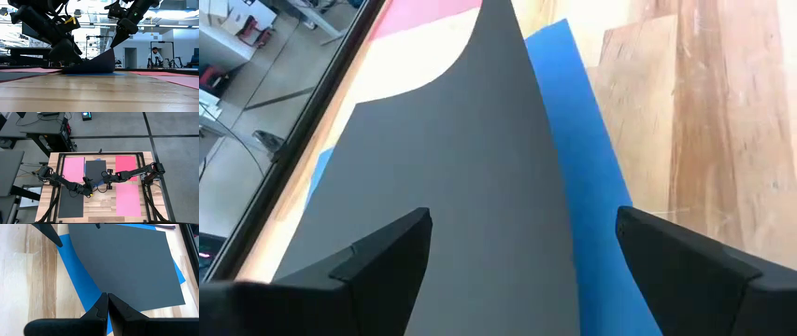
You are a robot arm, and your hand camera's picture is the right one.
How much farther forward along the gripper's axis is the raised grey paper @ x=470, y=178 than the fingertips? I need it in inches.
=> 3.9
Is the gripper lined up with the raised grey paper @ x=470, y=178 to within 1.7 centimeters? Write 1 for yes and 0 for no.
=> 0
